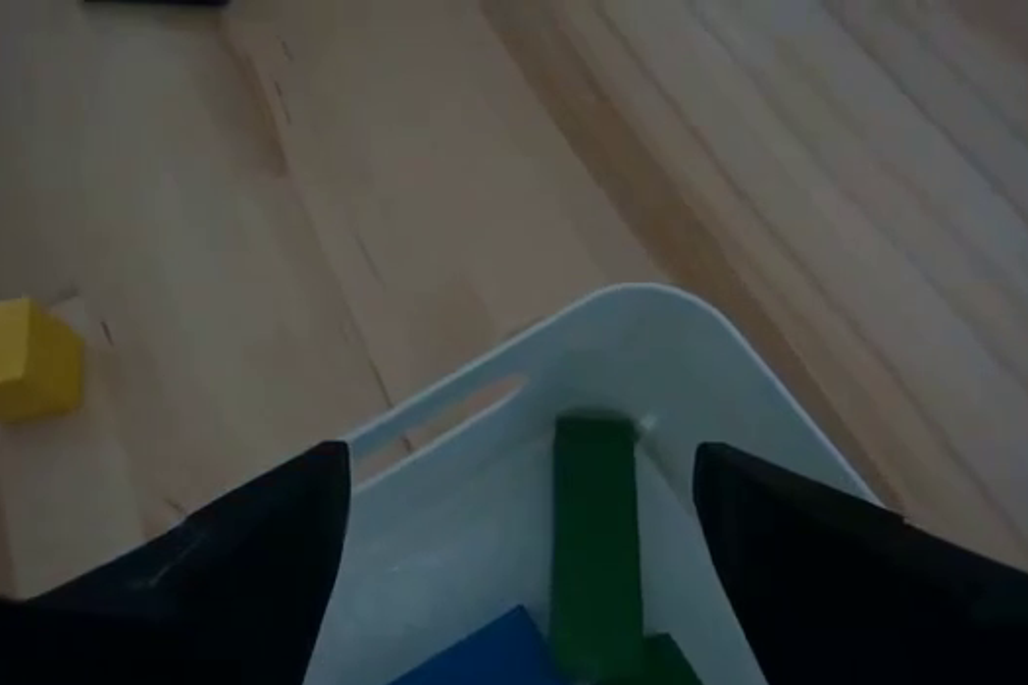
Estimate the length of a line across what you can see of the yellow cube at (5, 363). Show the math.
Physical size ≈ 4.1 cm
Endpoints: (5, 301), (5, 421)
Apparent size = 421 - 301 = 120 px
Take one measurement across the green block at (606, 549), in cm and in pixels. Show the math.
Physical size ≈ 2.4 cm
Endpoints: (554, 549), (638, 549)
Apparent size = 638 - 554 = 84 px
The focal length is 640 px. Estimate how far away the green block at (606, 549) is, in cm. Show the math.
Depth = focal length × physical size / apparent size = 640 × 2.4 / 84 = 18.3 cm
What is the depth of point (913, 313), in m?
0.23
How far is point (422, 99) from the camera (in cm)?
27.7
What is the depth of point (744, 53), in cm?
28.3
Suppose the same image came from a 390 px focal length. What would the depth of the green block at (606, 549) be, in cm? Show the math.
Depth = focal length × physical size / apparent size = 390 × 2.4 / 84 = 11.1 cm
